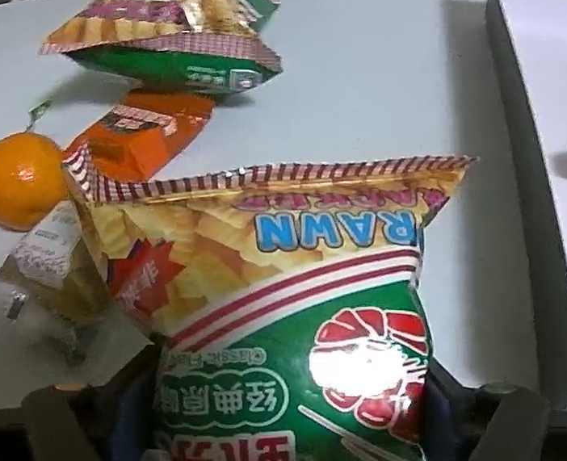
Prompt: Now determine: the green prawn cracker bag at x=288, y=318 or the spot at pixel x=17, y=269, which is farther from the camera?
Response: spot at pixel x=17, y=269

Prompt: Pick the farther one: the spot at pixel x=476, y=11 or the spot at pixel x=73, y=330.
Response: spot at pixel x=476, y=11

Prompt: What's the camera's distance to the spot at pixel x=132, y=72, in mm? Just the number.
Response: 285

Prompt: Answer this for the image: the spot at pixel x=1, y=39 closer to the camera than the spot at pixel x=216, y=71?
Response: nope

Prompt: Please give distance of the spot at pixel x=1, y=39 from the spot at pixel x=476, y=11. Measure in mm. Just the number.
Response: 359

